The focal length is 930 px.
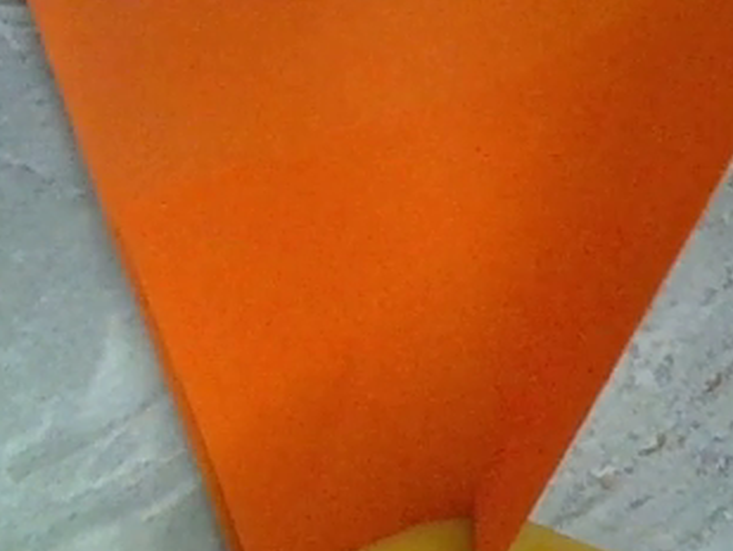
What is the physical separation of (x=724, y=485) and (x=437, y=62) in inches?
2.42

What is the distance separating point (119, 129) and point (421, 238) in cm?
3.0

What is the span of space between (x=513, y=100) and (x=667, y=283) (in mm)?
29

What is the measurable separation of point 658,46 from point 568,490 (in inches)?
2.02

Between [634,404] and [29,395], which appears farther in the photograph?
[634,404]

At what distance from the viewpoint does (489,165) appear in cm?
9.6

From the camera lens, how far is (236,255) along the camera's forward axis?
0.286ft

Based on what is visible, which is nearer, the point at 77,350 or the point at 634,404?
the point at 77,350

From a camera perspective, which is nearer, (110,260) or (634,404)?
(110,260)

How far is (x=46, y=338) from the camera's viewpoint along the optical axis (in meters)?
0.082

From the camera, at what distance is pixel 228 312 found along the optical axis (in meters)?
0.087

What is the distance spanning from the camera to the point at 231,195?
0.087 m

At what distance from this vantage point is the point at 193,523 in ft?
0.286

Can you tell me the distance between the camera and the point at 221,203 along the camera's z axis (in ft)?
0.284

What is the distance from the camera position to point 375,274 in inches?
3.62

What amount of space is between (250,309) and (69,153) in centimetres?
2.1

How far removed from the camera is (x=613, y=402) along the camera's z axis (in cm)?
10.4

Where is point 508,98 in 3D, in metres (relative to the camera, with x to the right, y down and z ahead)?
(0.015, -0.019, 0.096)

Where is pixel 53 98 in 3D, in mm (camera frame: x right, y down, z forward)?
(-27, -15, 82)

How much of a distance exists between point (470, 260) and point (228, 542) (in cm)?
3.5

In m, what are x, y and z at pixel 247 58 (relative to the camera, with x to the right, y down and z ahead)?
(-0.011, -0.020, 0.087)
